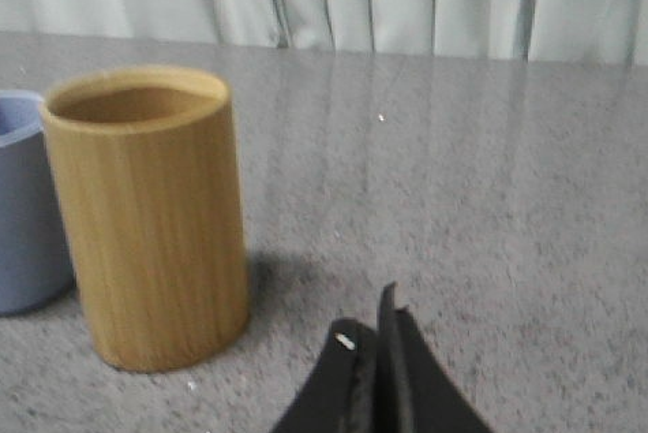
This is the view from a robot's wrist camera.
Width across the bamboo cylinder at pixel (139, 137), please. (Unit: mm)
approximately 76 mm

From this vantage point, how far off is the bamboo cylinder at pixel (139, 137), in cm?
approximately 26.9 cm

